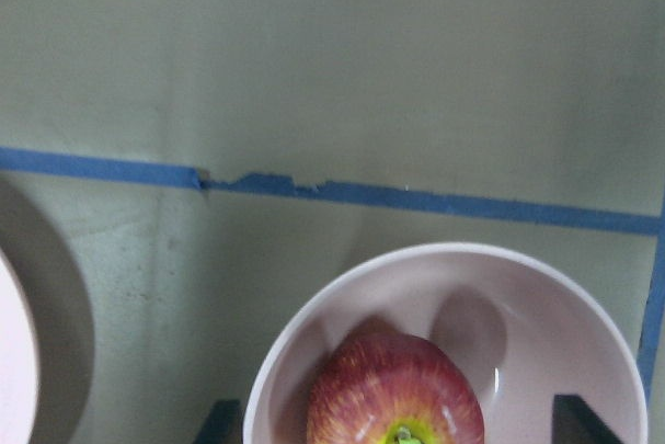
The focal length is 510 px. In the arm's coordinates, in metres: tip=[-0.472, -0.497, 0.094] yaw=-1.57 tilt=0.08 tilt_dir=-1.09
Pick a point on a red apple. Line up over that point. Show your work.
Red apple: pixel (396, 422)
Spot straight below the gripper: (382, 379)
Offset right in the image ~ 0.005 m
Offset up in the image ~ -0.015 m
Image right, in the arm's axes = (cos(yaw), sin(yaw)) = (cos(-1.57), sin(-1.57)) = (0.001, -1.000)
Image up, in the arm's axes = (-sin(yaw), cos(yaw)) = (1.000, 0.001)
Move = offset right * image right + offset up * image up = 0.005 * (0.001, -1.000) + (-0.015) * (1.000, 0.001) = (-0.015, -0.005) m
Goal = tip + move = (-0.472, -0.497) + (-0.015, -0.005) = (-0.487, -0.502) m
Length of the move = sqrt((-0.015)**2 + (-0.005)**2) = 0.016 m
Lined up to begin with (within 0.02 m)? 0.016 < 0.02, so yes
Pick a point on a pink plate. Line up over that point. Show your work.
Pink plate: pixel (18, 338)
Spot straight below the gripper: (382, 379)
Offset right in the image ~ -0.153 m
Offset up in the image ~ 0.007 m
Image right, in the arm's axes = (cos(yaw), sin(yaw)) = (cos(-1.57), sin(-1.57)) = (0.001, -1.000)
Image up, in the arm's axes = (-sin(yaw), cos(yaw)) = (1.000, 0.001)
Move = offset right * image right + offset up * image up = -0.153 * (0.001, -1.000) + 0.007 * (1.000, 0.001) = (0.007, 0.153) m
Goal = tip + move = (-0.472, -0.497) + (0.007, 0.153) = (-0.465, -0.344) m
Length of the move = sqrt(0.007**2 + 0.153**2) = 0.153 m
Lined up to begin with (within 0.02 m)? 0.153 >= 0.02, so no
